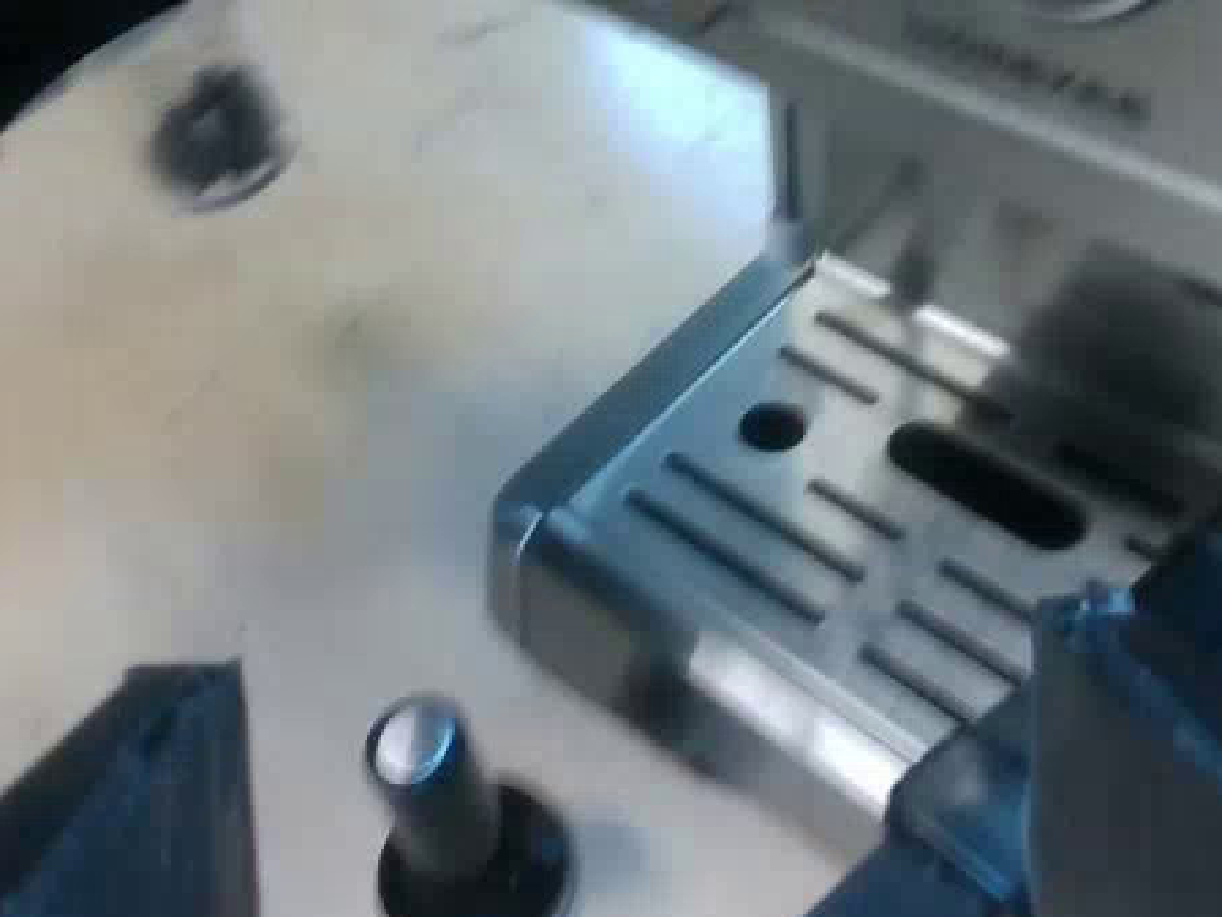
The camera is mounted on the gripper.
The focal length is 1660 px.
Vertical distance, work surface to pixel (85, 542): 0.000 m
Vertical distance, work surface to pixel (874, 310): 0.056 m
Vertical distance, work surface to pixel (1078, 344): 0.071 m
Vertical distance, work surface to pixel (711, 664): 0.052 m
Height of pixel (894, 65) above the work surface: 0.246 m
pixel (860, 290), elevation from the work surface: 0.058 m
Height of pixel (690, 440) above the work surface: 0.056 m
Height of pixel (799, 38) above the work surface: 0.244 m
